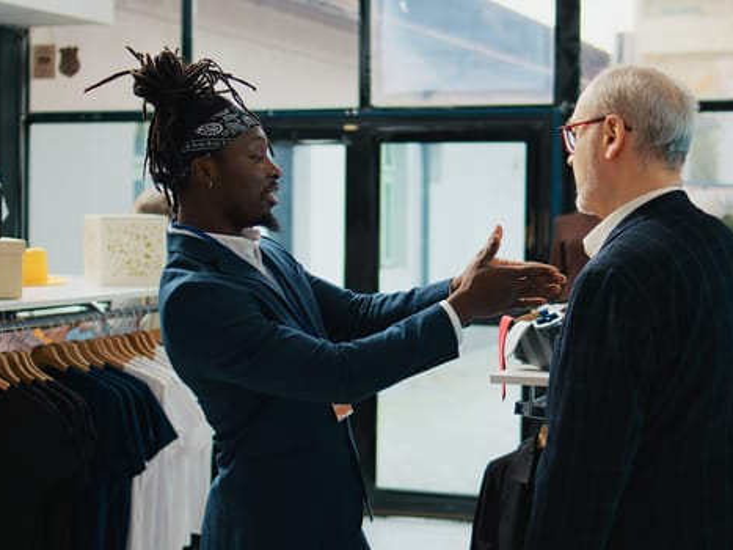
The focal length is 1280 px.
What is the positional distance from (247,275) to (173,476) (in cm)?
237

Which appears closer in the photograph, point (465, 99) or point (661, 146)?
point (661, 146)

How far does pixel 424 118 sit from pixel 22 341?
2669 millimetres

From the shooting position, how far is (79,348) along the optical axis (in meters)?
4.38

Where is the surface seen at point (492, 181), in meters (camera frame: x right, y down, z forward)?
(0.64, -0.47, 6.50)

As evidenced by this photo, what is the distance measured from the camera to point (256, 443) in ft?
7.72

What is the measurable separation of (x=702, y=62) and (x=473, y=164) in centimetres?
123

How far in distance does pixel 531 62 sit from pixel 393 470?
222 cm

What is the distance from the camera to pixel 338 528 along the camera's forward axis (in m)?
2.42

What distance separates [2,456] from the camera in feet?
12.6

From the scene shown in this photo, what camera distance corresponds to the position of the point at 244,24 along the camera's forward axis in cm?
686

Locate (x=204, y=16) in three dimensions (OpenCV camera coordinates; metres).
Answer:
(-0.87, -1.39, 6.89)

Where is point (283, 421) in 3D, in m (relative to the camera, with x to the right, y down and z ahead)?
(-0.15, 0.27, 2.36)

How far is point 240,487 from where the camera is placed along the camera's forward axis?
2.37m

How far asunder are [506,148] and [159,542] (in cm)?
293

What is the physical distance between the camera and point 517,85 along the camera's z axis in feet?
20.9

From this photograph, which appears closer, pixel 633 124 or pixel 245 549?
pixel 633 124

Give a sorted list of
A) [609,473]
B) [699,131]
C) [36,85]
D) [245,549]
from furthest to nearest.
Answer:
[36,85] > [699,131] > [245,549] > [609,473]

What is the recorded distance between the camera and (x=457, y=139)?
6473mm

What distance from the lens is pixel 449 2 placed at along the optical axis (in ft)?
21.4

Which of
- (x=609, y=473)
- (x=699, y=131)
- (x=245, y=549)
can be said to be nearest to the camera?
(x=609, y=473)

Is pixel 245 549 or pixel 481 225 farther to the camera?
pixel 481 225

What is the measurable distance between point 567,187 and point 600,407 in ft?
15.1
